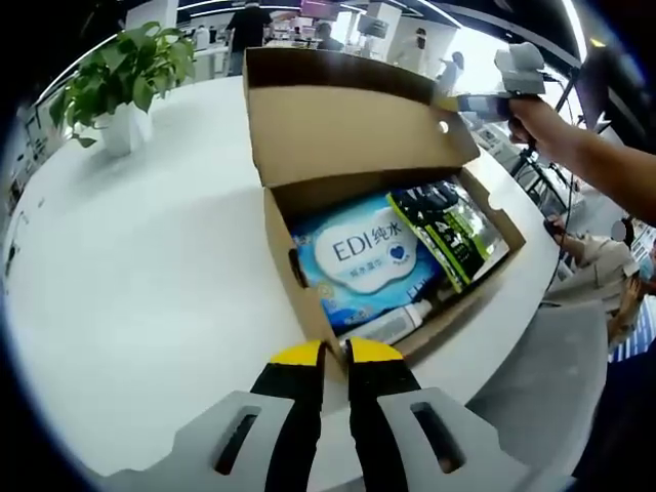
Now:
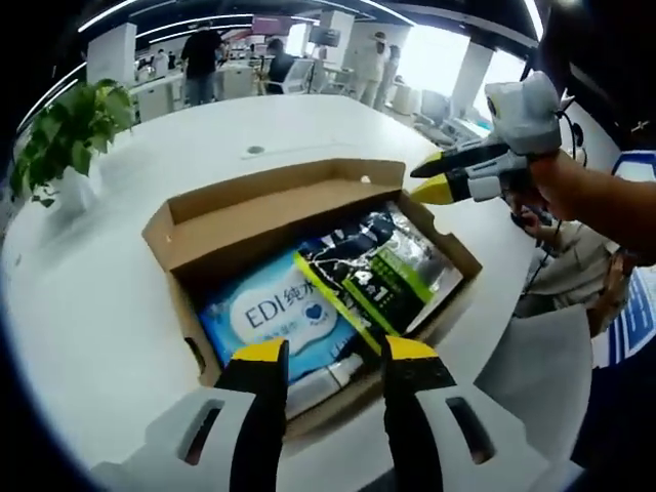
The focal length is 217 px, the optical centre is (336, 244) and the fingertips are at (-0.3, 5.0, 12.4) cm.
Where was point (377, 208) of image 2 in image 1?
[445, 178]
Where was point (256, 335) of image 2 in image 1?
[342, 269]
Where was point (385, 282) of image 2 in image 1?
[457, 234]
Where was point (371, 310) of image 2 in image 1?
[448, 254]
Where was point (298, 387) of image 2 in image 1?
[380, 325]
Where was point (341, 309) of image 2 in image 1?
[429, 247]
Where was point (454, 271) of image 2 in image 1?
[503, 242]
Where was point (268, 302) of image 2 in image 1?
[356, 238]
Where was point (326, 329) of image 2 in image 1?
[406, 270]
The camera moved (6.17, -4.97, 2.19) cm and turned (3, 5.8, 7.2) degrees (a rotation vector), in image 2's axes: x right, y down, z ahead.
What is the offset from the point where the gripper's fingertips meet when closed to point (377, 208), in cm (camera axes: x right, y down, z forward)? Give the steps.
Same point in image 1: (445, 178)
Lens distortion: too large to triangulate
Depth by eye ~ 26.6 cm
Right of the camera ~ 5.2 cm
Down from the camera ~ -4.5 cm
From the fingertips = (right, down, depth) - fingertips = (5.2, -4.5, 26.6) - (-0.3, 5.0, 12.4) = (5.5, -9.5, 14.2) cm
Between the fingers? no
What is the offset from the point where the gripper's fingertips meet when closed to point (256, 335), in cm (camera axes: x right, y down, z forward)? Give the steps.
Same point in image 1: (342, 269)
Lens distortion: too large to triangulate
Depth by eye ~ 17.5 cm
Right of the camera ~ -7.2 cm
Down from the camera ~ 8.3 cm
From the fingertips = (right, down, depth) - fingertips = (-7.2, 8.3, 17.5) - (-0.3, 5.0, 12.4) = (-6.9, 3.3, 5.1) cm
Between the fingers? no
